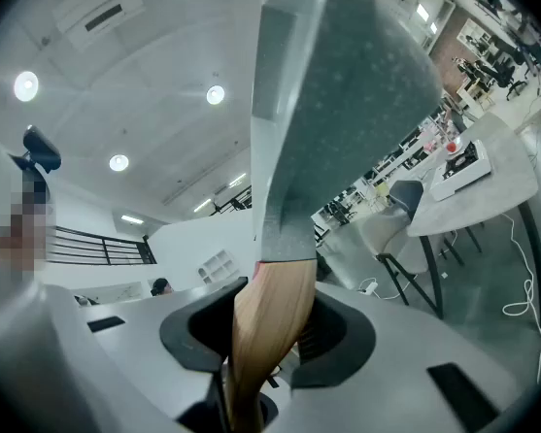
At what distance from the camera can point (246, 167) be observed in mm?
6944

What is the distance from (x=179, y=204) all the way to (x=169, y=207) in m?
0.450

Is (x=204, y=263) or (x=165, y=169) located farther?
(x=165, y=169)

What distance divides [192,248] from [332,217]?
5467 mm

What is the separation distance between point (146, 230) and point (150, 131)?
430.0 cm

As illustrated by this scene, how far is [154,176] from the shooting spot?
4101 mm

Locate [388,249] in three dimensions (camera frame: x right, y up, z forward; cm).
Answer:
(93.8, -28.3, 99.1)

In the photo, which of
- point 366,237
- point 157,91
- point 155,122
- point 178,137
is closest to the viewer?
point 366,237

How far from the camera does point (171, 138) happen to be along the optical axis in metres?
3.516

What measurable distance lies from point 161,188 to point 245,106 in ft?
13.941

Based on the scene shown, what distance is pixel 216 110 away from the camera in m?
3.663

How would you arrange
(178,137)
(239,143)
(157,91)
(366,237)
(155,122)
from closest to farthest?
(366,237) < (157,91) < (155,122) < (178,137) < (239,143)

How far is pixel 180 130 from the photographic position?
3.498 meters

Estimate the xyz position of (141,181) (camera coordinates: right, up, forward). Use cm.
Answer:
(-432.7, 111.3, 385.4)

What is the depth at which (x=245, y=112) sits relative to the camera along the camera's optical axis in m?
4.289

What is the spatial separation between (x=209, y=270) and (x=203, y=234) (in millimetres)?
904

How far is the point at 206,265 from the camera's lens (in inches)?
126.96

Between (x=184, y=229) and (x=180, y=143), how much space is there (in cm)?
272.5

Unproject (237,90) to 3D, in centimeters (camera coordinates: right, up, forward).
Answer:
(-99.3, 377.5, 346.5)

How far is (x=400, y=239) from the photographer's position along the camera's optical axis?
956 millimetres

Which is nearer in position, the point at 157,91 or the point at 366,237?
the point at 366,237

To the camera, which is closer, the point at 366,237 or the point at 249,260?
the point at 366,237

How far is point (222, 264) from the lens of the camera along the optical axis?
3245 mm
